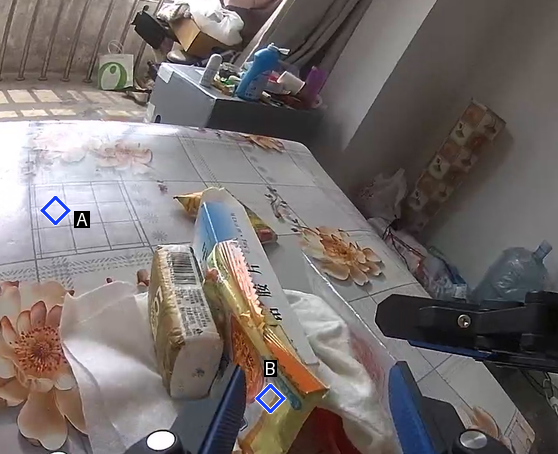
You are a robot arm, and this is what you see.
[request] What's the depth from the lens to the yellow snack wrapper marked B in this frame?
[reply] 0.13 metres
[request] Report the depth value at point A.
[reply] 0.27 metres
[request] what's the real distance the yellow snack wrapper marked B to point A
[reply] 0.25 metres
